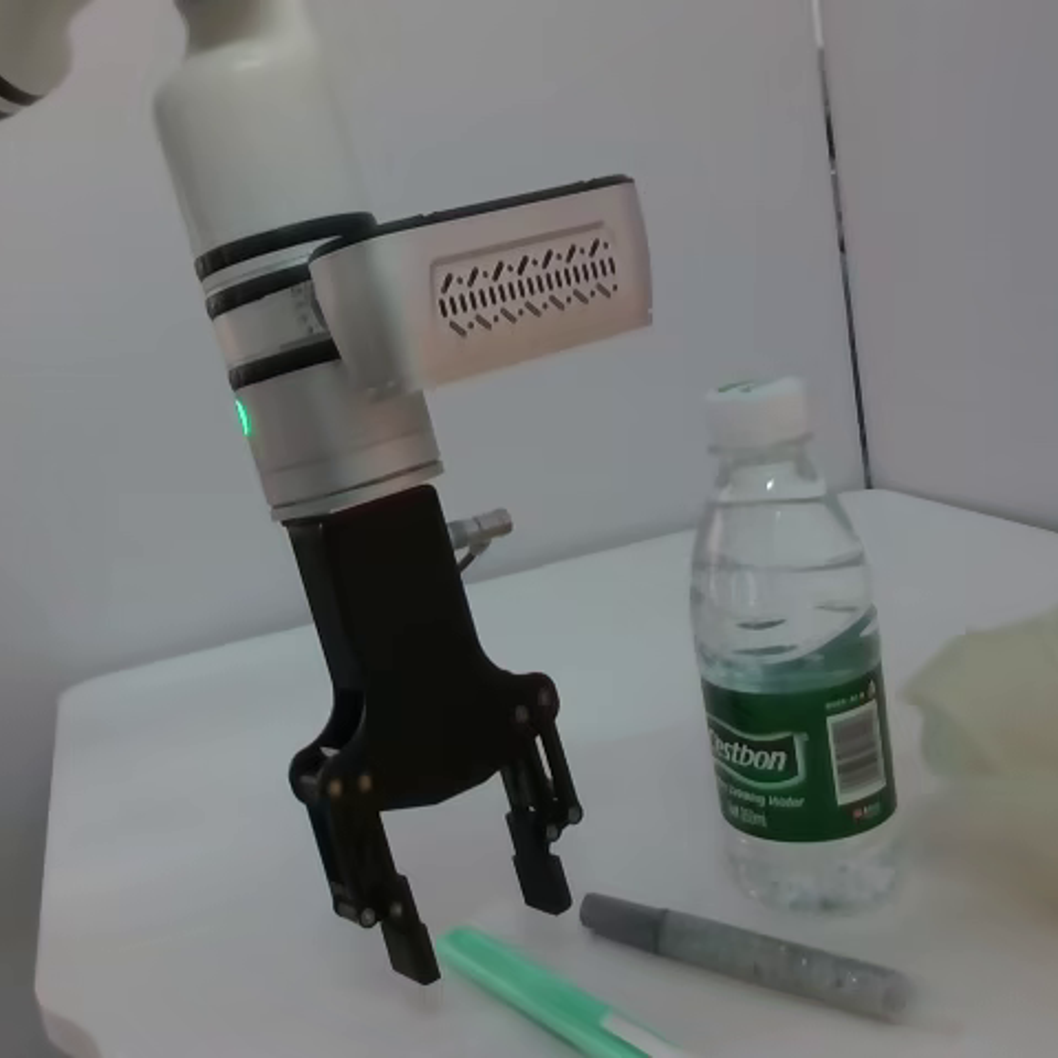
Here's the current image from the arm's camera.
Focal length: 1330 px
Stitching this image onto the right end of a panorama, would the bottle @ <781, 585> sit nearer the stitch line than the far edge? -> no
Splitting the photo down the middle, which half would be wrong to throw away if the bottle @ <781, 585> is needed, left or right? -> right
